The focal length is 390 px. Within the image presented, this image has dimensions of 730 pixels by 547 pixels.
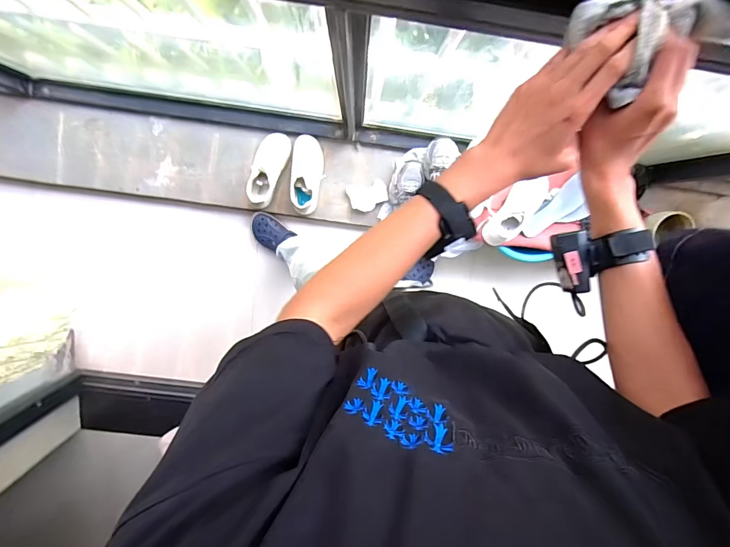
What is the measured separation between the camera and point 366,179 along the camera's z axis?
4.486 feet

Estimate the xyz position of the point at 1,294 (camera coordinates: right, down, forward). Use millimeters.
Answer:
(-485, 29, 516)

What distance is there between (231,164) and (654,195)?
1.484m

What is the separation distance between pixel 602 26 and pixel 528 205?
90.8cm

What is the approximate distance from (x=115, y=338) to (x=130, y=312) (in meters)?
0.144

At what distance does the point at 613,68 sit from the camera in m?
0.374

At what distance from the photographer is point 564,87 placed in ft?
1.281

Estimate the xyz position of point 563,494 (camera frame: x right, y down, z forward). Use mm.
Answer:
(102, 114, 193)

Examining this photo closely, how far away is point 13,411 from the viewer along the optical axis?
1.281 meters

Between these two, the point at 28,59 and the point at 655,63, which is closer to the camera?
the point at 655,63

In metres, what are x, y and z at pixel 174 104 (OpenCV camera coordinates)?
(-0.626, -0.553, 1.313)

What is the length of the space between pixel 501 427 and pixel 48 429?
182.1 cm

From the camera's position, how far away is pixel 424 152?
1.326 metres

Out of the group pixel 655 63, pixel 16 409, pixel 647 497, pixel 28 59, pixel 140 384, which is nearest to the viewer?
pixel 647 497

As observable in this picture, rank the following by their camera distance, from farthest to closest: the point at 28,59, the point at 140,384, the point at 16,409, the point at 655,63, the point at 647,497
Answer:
the point at 140,384
the point at 16,409
the point at 28,59
the point at 655,63
the point at 647,497

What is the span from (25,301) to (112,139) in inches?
39.67

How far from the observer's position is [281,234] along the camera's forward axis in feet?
4.566

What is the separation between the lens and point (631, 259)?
0.412 metres

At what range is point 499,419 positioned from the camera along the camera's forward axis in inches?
10.27

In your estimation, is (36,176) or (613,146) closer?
(613,146)

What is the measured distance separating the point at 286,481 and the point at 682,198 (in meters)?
1.707

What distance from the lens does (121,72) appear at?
1183 millimetres
